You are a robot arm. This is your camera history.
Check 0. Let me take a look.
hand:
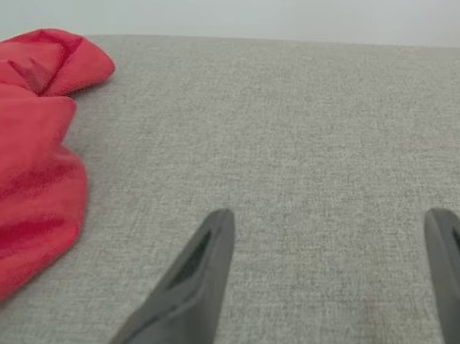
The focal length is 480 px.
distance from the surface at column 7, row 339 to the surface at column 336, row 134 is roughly 147 millimeters
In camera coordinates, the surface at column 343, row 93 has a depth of 250 millimeters.
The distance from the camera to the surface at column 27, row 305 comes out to 153 millimeters.
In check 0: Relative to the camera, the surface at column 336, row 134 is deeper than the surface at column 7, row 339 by 70 millimeters.
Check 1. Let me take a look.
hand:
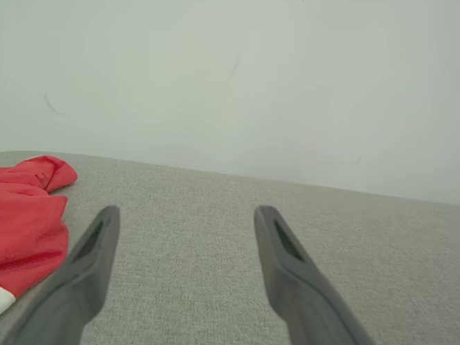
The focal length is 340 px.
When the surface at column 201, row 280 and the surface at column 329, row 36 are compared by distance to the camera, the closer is the surface at column 201, row 280.
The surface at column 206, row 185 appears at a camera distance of 401 millimeters.
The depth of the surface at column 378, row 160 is 667 millimeters.
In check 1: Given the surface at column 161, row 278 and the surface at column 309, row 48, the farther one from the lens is the surface at column 309, row 48.
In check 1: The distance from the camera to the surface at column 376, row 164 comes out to 670 millimeters.
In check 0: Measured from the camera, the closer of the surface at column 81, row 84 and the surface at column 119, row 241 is the surface at column 119, row 241.
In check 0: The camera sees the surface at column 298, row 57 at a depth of 303 millimeters.
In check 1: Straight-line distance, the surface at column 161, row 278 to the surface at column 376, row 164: 545 millimeters.
